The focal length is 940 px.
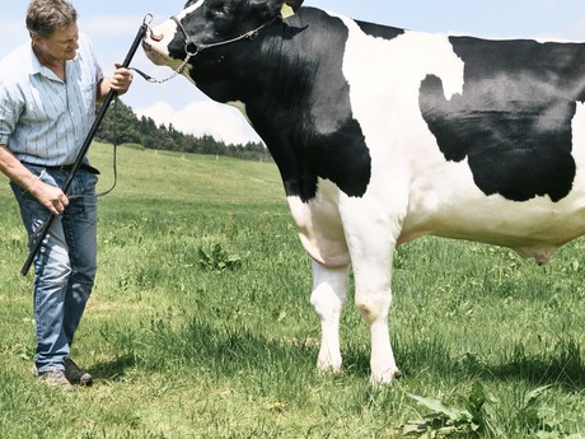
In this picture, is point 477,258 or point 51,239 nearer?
point 51,239

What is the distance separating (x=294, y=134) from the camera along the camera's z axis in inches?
249

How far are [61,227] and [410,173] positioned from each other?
8.02 feet

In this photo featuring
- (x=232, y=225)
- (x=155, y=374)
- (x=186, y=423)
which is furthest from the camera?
(x=232, y=225)

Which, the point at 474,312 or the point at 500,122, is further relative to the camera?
the point at 474,312

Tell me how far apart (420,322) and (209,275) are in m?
3.12

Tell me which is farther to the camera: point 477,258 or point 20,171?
point 477,258

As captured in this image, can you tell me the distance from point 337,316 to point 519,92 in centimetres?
196

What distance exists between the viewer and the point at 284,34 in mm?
6355

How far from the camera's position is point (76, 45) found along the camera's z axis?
21.1 feet

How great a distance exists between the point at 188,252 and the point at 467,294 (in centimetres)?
411

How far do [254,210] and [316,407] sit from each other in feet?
97.5

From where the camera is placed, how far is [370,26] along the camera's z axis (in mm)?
6403

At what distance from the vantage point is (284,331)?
328 inches

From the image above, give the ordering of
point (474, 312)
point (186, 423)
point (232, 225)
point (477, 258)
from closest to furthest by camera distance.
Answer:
point (186, 423) → point (474, 312) → point (477, 258) → point (232, 225)

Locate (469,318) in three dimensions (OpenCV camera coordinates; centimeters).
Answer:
(168, 94, 888)

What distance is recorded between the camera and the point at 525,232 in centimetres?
610

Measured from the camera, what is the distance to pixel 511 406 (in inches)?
201

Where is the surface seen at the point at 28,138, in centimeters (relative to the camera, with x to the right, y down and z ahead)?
(-178, -55, 643)

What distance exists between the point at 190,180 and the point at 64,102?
4613cm

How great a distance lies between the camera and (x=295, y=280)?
10075 millimetres

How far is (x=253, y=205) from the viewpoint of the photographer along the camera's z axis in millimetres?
41752

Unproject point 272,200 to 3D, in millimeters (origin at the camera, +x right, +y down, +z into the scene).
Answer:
(-987, -968, 47717)
